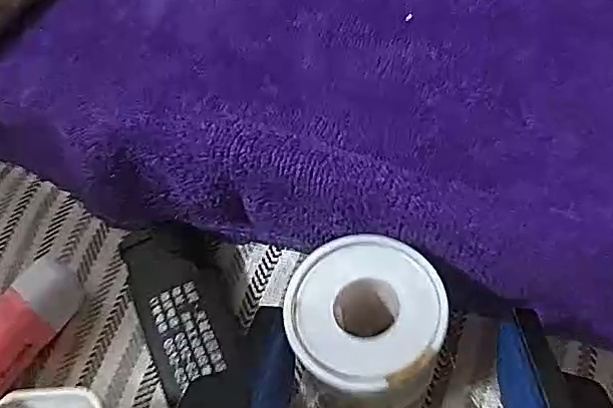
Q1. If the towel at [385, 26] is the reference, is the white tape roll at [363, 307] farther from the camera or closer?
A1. Closer.

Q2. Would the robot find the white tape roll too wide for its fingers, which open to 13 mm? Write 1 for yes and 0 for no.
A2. 1

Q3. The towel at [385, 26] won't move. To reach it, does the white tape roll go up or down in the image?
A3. Up.

